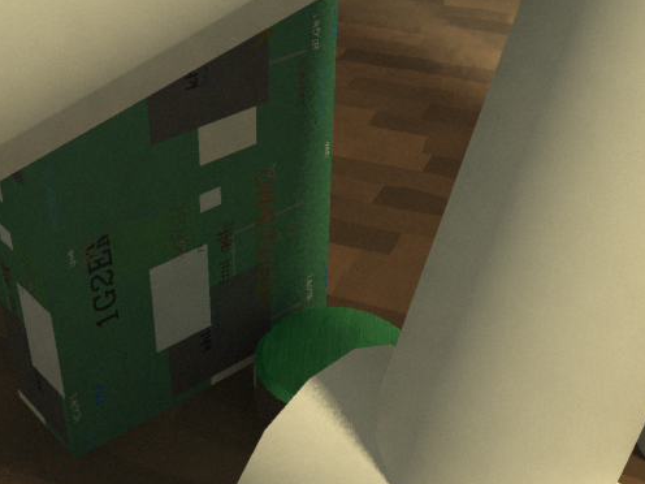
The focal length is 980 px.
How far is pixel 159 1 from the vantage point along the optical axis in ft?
0.71

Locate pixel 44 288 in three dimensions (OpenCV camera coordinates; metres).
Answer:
(-0.122, 0.020, 0.424)

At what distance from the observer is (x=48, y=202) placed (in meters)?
0.40

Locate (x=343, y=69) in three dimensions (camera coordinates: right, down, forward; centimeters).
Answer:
(1.9, -15.3, 87.5)

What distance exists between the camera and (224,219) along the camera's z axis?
48.2 cm

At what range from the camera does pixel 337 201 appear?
2.278 feet

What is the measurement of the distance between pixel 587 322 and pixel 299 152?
0.878 ft

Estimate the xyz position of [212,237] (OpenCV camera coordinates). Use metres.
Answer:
(-0.054, -0.002, 0.482)

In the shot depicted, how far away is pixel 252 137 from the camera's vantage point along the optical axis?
47.0 cm

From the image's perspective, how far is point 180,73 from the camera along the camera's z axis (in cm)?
23.9

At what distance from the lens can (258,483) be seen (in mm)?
300

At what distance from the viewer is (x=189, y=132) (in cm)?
44.1

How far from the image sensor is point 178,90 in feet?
1.40
